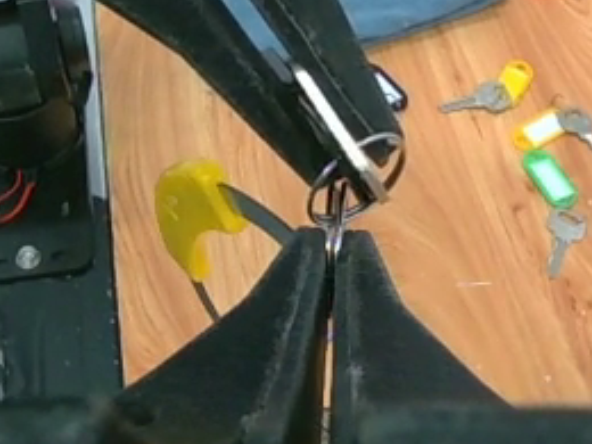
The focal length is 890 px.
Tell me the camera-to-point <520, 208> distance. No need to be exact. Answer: 577 mm
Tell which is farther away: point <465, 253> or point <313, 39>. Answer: point <465, 253>
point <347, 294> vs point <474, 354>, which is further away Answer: point <474, 354>
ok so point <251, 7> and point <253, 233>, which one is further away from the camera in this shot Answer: point <253, 233>
